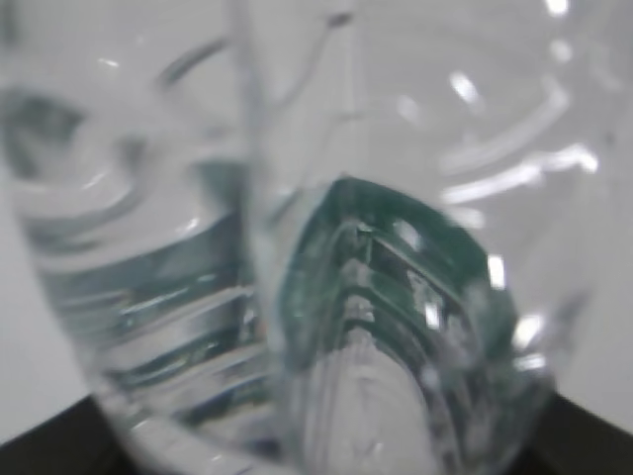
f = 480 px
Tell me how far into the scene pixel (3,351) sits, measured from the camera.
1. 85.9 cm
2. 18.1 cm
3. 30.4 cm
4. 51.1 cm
3
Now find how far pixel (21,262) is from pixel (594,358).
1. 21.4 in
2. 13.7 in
2
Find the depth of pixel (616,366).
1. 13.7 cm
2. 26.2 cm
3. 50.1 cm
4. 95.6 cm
2
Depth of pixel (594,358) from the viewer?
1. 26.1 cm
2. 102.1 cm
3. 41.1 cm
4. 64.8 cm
1
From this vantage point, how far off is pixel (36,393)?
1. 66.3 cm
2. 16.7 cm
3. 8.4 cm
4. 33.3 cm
4
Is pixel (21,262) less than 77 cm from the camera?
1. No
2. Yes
2
